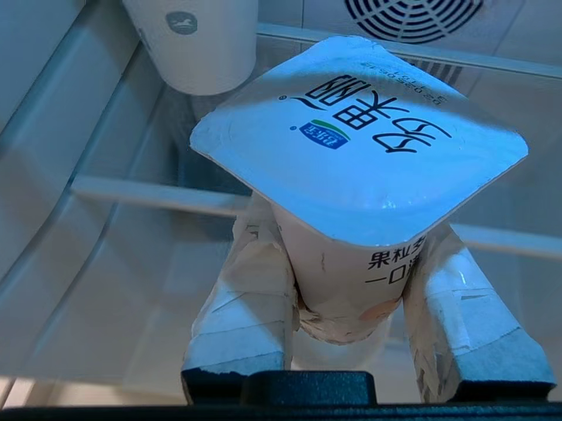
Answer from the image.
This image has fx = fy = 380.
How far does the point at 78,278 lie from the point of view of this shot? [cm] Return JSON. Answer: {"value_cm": 21.0}
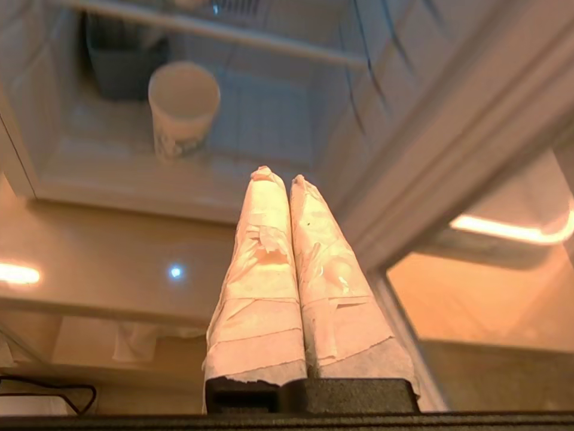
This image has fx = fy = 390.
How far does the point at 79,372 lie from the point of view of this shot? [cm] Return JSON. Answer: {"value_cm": 83.3}
